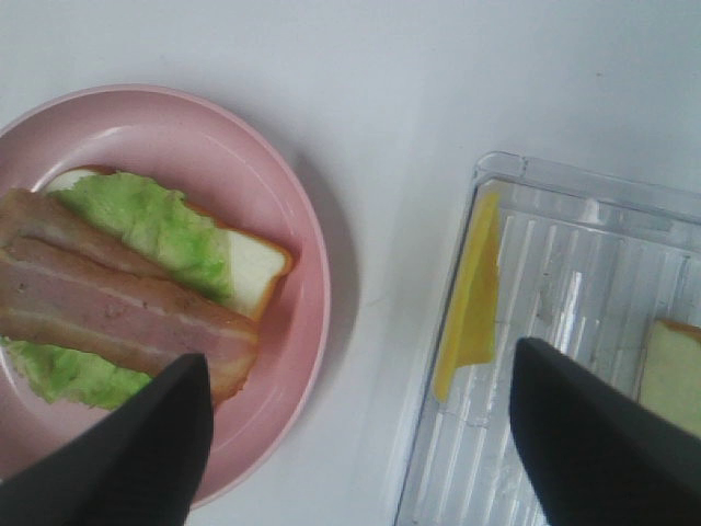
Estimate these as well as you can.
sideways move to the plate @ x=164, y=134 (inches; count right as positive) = -3.6
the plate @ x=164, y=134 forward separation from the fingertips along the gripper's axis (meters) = 0.187
